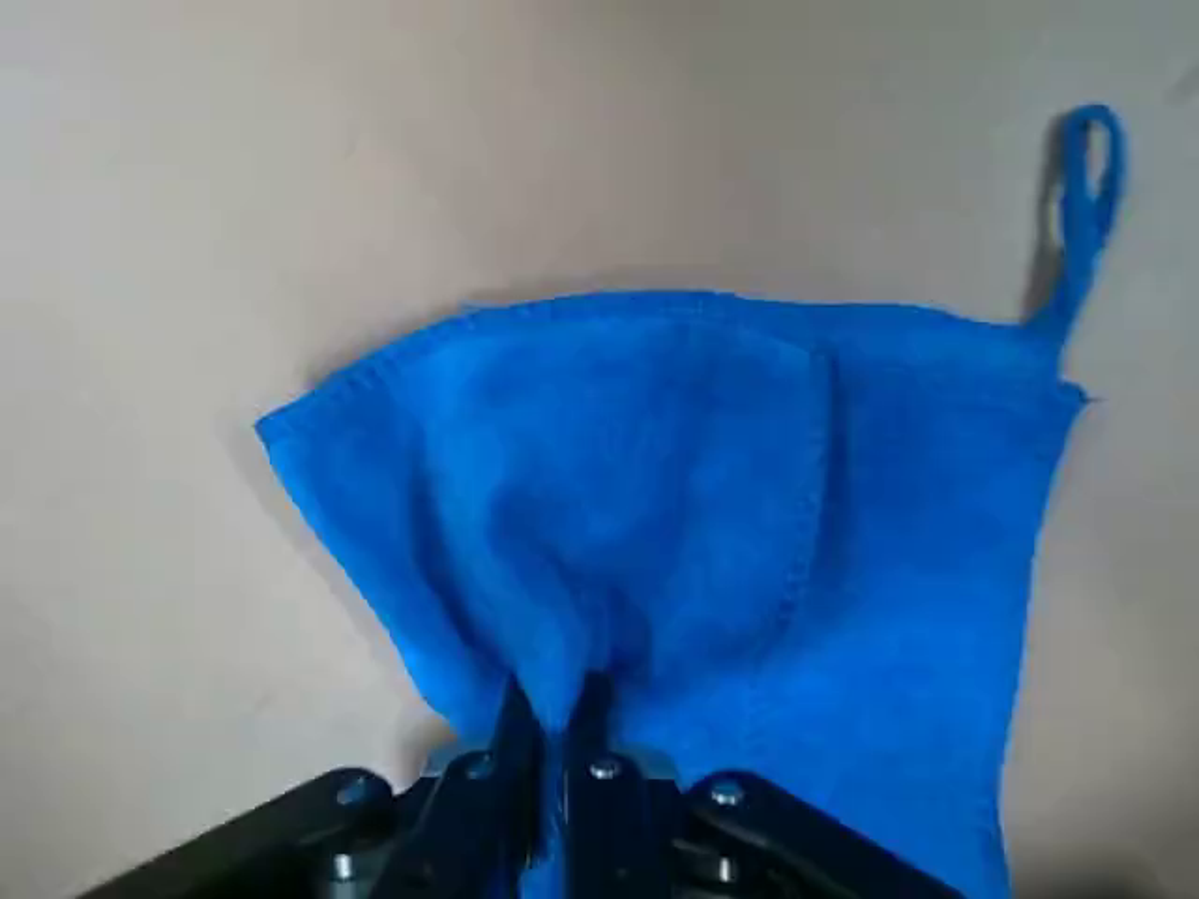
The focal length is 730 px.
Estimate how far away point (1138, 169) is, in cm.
15.1
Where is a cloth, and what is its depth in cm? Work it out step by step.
Position in the image: (673, 487)
Opposite edges: (314, 388), (1047, 504)
Apparent size = √((1047 - 314)² + (504 - 388)²) = 742 px
Physical size ≈ 16.4 cm
Distance from the camera = focal length × physical size / apparent size = 730 × 16.4 / 742 = 16.1 cm
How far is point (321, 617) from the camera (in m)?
0.17
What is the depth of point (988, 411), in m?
0.16
